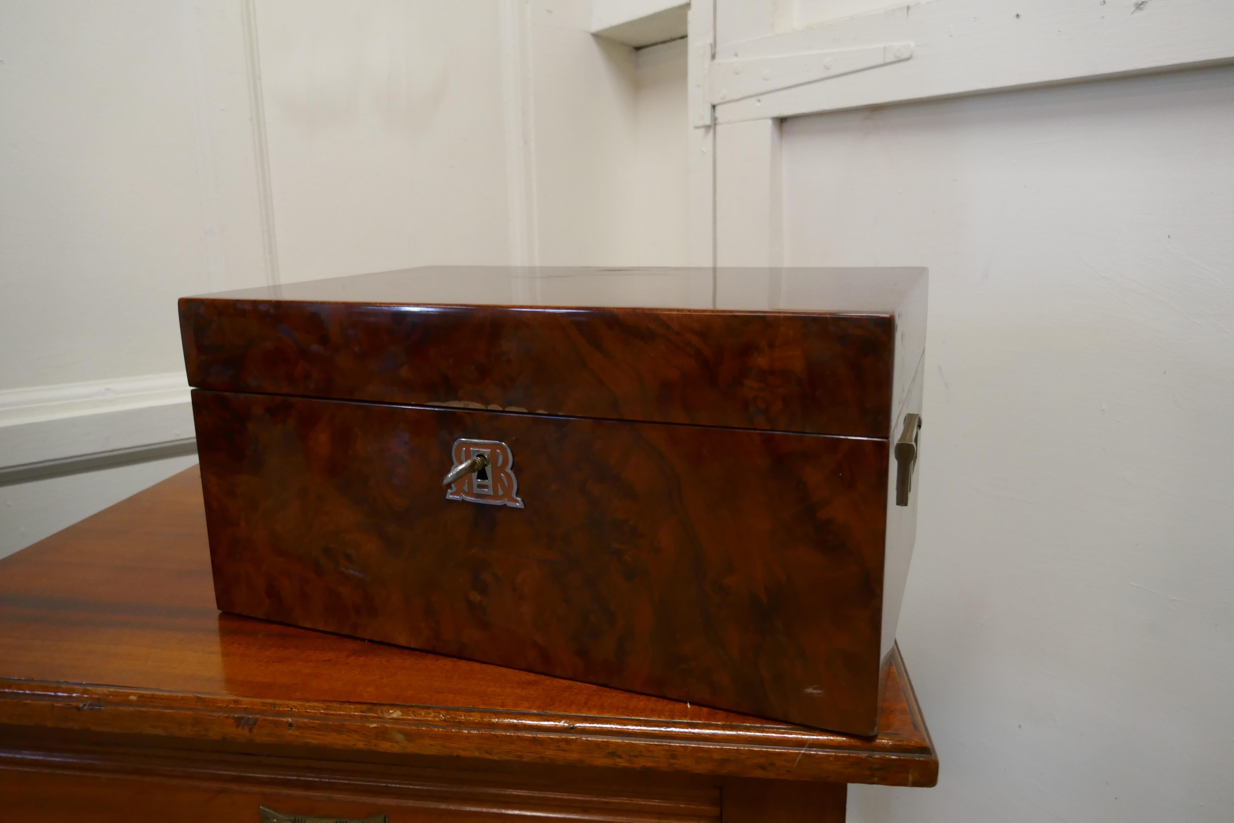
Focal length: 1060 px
(1) how far away is the box lid at (581,341) from the camera in this shot
(Unit: inches)
Solution: 15.8 inches.
(2) how far away is the burr walnut box at (574,470) from the camera in this shot
(Unit: inches)
Solution: 16.3 inches.
(3) how far away is the spot at pixel (341,364) from the camera in this shot
(Unit: inches)
Solution: 17.5 inches.
